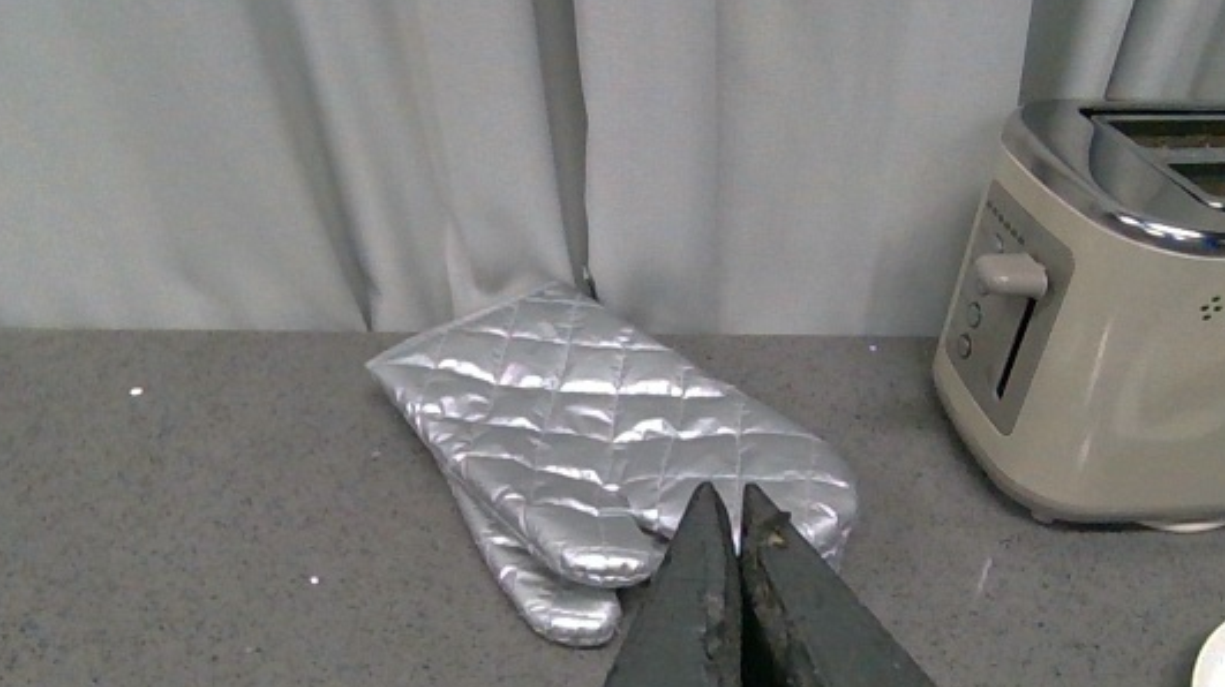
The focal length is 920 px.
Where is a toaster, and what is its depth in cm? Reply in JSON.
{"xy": [1152, 344], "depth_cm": 41.5}
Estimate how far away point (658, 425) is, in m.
0.506
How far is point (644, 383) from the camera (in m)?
0.533
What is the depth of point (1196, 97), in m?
0.590
